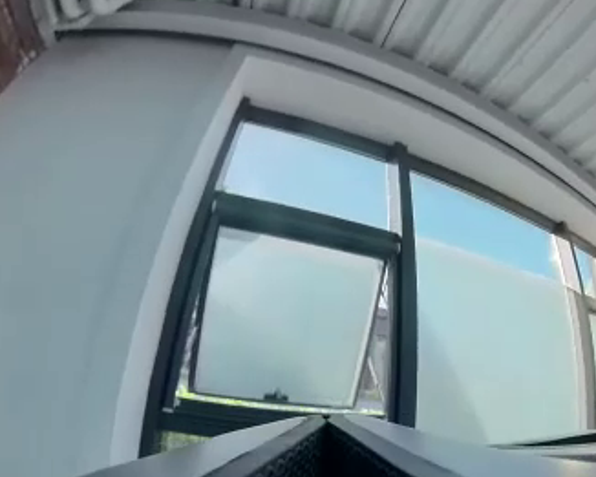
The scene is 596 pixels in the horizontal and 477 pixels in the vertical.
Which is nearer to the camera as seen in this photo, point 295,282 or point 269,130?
point 295,282

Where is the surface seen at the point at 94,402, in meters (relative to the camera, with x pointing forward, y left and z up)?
(0.499, 0.488, -0.364)

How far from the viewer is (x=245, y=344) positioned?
3.830 ft

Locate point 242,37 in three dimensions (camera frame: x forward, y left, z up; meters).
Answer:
(1.234, 0.280, 0.991)

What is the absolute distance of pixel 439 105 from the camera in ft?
4.558

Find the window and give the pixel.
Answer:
(287, 337)

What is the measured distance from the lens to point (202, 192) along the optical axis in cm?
108.7

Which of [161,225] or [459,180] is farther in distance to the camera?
[459,180]

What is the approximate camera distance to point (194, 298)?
93.9cm

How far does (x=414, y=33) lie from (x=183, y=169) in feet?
4.476

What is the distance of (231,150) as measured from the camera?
129.7 centimetres

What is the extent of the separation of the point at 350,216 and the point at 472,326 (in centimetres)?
86.4

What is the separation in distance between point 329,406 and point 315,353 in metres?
0.290

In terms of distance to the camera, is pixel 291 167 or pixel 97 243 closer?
pixel 97 243

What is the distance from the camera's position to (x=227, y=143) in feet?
4.183

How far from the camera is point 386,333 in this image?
109.2cm

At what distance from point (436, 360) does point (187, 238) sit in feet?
3.913

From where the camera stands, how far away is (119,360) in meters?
0.560
